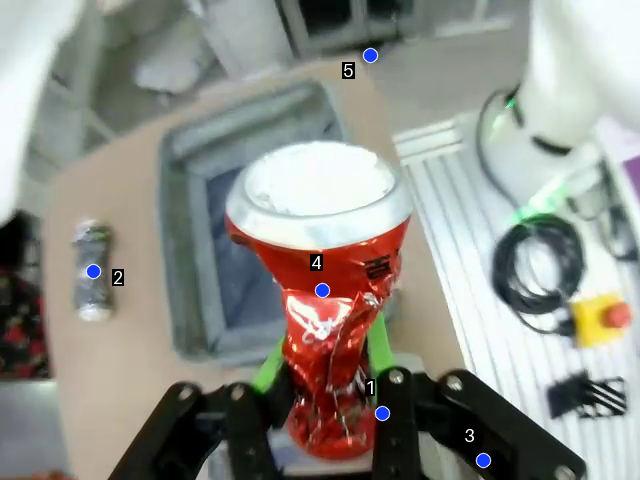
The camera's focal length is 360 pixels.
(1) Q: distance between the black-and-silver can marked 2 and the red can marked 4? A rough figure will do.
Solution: Around 44 cm.
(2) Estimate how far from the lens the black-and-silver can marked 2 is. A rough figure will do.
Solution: Depth: 43 cm.
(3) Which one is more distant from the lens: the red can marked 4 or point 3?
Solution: The red can marked 4 sits farther back.
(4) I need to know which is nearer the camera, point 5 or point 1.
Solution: That would be point 1.
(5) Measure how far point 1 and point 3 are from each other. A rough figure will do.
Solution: I get 3 cm.
